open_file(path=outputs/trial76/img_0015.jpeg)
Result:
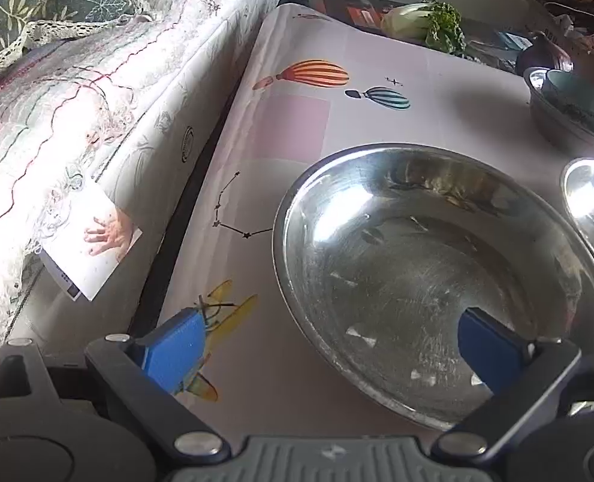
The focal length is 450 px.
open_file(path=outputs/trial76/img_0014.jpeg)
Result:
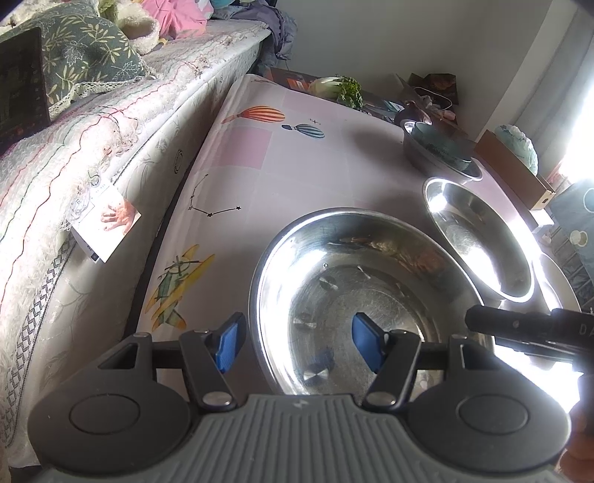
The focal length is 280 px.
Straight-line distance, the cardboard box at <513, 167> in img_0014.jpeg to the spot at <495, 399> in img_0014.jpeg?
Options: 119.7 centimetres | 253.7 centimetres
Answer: 119.7 centimetres
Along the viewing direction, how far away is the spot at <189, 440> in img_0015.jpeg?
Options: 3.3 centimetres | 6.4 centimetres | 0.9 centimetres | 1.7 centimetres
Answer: 6.4 centimetres
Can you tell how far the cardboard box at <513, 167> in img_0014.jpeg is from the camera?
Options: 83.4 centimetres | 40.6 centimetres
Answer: 83.4 centimetres
